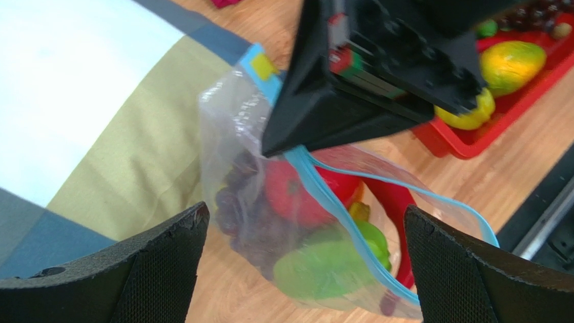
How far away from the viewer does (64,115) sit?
11.25 inches

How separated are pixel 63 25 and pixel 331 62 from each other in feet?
1.000

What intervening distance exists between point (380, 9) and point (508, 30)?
474mm

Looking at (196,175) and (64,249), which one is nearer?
(64,249)

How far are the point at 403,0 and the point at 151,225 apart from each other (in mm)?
298

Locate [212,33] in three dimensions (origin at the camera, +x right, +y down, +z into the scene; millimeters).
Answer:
(-77, -133, 353)

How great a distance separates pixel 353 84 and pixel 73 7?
0.317 metres

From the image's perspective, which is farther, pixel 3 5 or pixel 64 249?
pixel 3 5

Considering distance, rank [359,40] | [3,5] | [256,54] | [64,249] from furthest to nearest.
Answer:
[3,5] > [64,249] > [256,54] > [359,40]

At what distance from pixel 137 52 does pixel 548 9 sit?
19.50 inches

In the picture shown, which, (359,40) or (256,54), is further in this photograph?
(256,54)

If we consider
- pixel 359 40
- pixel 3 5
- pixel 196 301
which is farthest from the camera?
pixel 196 301

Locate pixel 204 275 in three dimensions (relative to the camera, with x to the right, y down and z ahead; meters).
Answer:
(-0.096, 0.134, 0.394)

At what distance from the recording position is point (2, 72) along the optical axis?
0.286m

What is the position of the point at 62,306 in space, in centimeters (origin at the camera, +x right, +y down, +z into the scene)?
(-4.1, 2.7, 6.3)

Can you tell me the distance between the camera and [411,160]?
0.425m

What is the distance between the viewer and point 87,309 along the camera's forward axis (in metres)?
0.069

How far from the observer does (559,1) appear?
1.347 ft

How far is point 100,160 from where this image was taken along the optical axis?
0.290 m

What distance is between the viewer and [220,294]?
0.389 m

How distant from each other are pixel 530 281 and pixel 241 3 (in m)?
0.499

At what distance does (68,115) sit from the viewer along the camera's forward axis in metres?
0.287

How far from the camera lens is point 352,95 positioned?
116 mm
